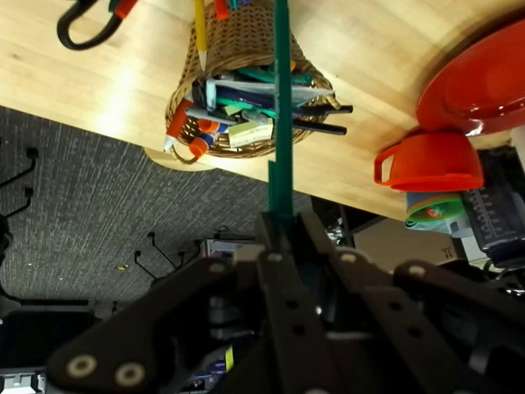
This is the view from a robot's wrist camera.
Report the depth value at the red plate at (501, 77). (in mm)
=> 571
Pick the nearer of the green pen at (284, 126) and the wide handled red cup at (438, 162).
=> green pen
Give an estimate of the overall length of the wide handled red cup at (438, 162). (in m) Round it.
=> 0.17
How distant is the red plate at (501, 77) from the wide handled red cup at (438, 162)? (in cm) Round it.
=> 14
